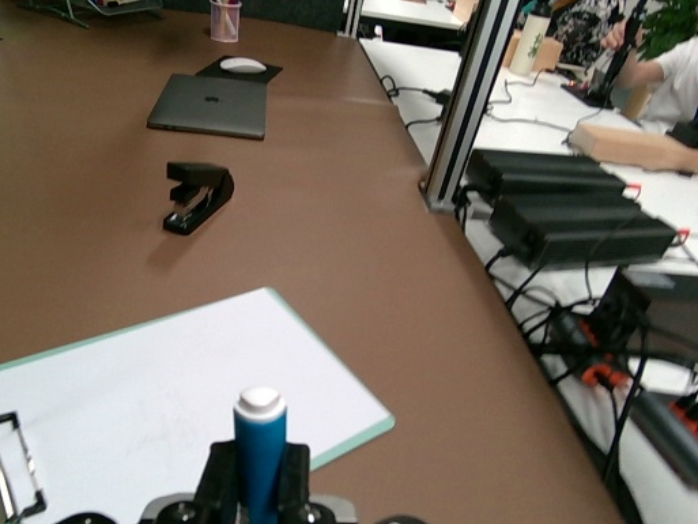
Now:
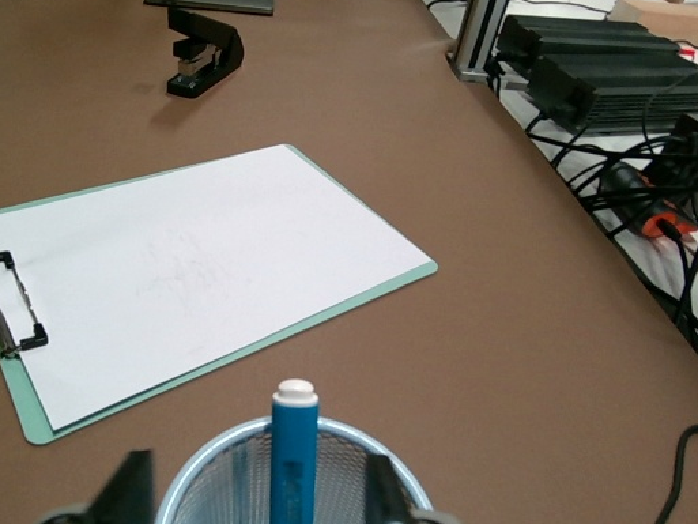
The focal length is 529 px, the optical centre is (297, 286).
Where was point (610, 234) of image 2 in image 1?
[553, 382]
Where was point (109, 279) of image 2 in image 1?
[103, 439]
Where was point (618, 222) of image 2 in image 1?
[562, 368]
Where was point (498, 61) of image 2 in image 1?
[466, 192]
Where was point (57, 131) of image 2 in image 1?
[63, 274]
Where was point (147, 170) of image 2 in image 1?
[141, 318]
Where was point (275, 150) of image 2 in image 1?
[257, 294]
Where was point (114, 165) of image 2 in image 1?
[112, 312]
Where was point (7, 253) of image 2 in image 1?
[14, 414]
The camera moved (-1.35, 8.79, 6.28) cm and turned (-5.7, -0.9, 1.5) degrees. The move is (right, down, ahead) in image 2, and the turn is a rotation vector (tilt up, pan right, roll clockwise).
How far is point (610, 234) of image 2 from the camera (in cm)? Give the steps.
Same point in image 1: (553, 382)
Lens distortion: small
Without the rotation = (553, 382) rotated by (5.7, 0.9, -1.5) degrees = (562, 322)
Parallax in y = 322 - 234 = 88 px
Pixels from centre = 322 - 286 = 36 px
Depth = (focal length * move down - pixels from centre * move ahead) / parallax = (529 * 8.79 - 36 * 6.28) / 88 = (4649.91 - 226.08) / 88 = 4423.83 / 88 = 50.3 cm
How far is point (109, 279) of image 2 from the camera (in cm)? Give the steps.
Same point in image 1: (103, 439)
Lens distortion: small
Without the rotation = (103, 439) rotated by (5.7, 0.9, -1.5) degrees = (120, 387)
Parallax in y = 387 - 279 = 108 px
Pixels from centre = 387 - 286 = 101 px
Depth = (focal length * move down - pixels from centre * move ahead) / parallax = (529 * 8.79 - 101 * 6.28) / 108 = (4649.91 - 634.28) / 108 = 4015.63 / 108 = 37.2 cm
